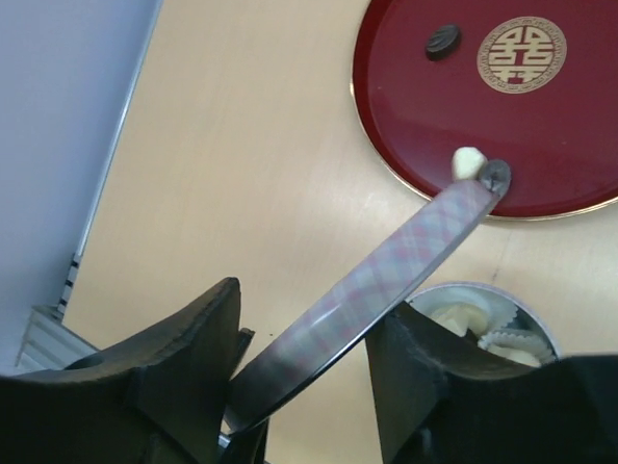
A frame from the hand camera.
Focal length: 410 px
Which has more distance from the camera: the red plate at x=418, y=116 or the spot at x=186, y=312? red plate at x=418, y=116
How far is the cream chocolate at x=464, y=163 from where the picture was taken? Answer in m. 0.352
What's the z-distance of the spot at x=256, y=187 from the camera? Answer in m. 0.463
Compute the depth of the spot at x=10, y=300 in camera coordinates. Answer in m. 0.570
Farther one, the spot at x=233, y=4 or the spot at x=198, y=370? spot at x=233, y=4
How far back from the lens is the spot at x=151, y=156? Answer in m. 0.537
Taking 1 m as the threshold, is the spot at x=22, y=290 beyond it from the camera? no
